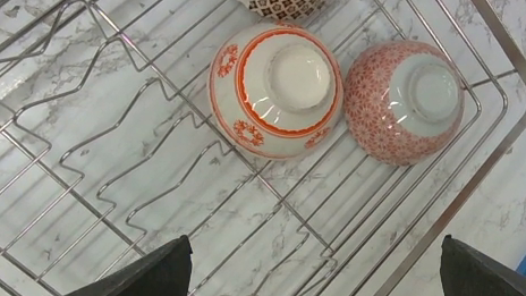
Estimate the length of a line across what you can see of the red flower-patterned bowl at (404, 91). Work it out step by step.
True size ~ 10.6 cm
Edge pixels: (404, 41), (404, 165)
Size in the image = 165 - 41 = 124 px
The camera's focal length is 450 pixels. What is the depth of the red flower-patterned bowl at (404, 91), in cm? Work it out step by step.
Depth = focal length * true size / size in the image = 450 * 10.6 / 124 = 38.5 cm
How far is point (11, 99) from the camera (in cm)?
33.0
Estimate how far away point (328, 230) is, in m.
0.426
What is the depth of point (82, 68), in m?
0.346
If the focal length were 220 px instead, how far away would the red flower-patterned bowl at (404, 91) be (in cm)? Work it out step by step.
Depth = focal length * true size / size in the image = 220 * 10.6 / 124 = 18.8 cm
